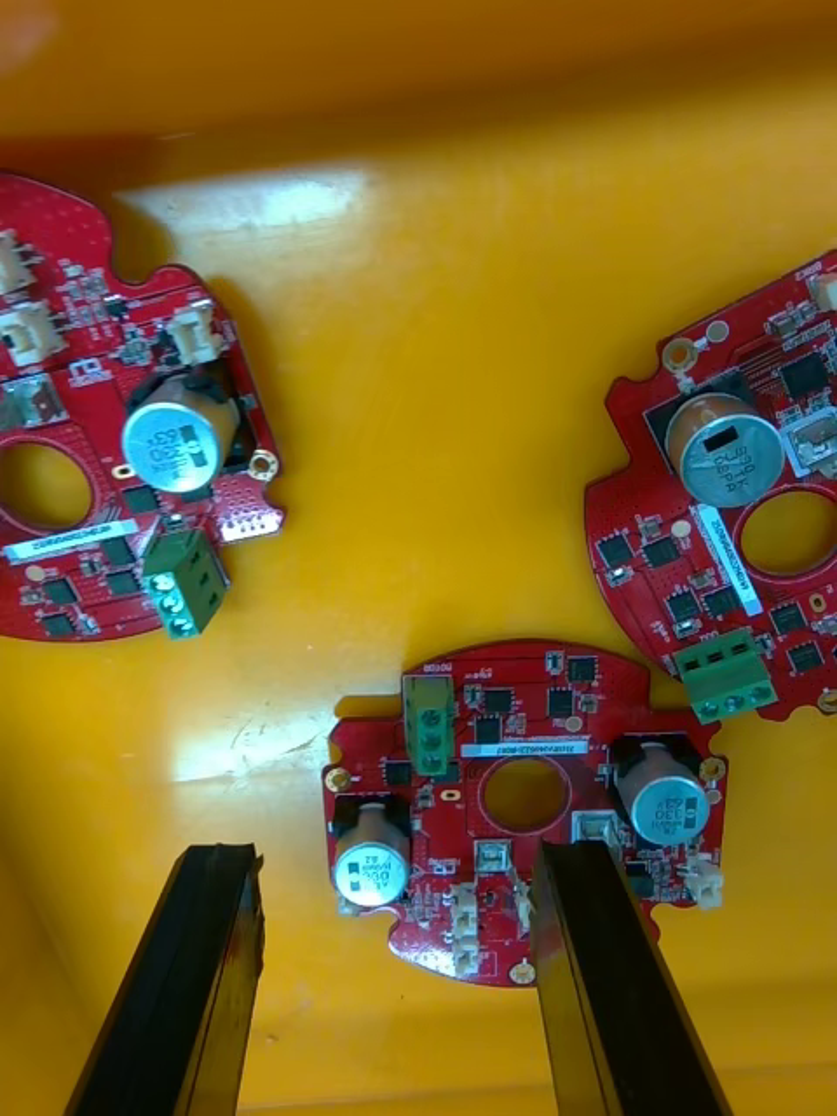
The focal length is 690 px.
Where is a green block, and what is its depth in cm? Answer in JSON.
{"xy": [733, 672], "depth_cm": 13.6}
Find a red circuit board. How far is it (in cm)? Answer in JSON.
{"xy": [445, 827], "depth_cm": 16.0}
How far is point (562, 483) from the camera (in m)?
0.14
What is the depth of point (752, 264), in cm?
11.9
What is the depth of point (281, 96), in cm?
10.6
